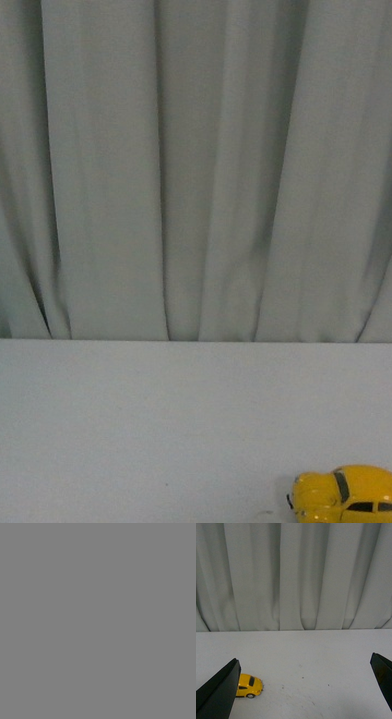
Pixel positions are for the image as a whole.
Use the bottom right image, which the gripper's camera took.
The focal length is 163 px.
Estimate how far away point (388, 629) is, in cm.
56.2
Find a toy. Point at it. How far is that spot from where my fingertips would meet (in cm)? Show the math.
Where the fingertips would meet: at (298, 659), depth ≈ 10.0 cm
Toy: at (249, 686), depth ≈ 32.6 cm
Forward = object depth − fingertip depth = 32.6 − 10.0 = 22.6 cm
Right of the fingertips ≈ -8.0 cm
Down from the fingertips ≈ 10.5 cm
Distance = √(forward² + right² + down²) = √(22.6² + (-8.0)² + 10.5²) = 26.2 cm
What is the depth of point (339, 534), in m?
0.361
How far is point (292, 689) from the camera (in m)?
0.386
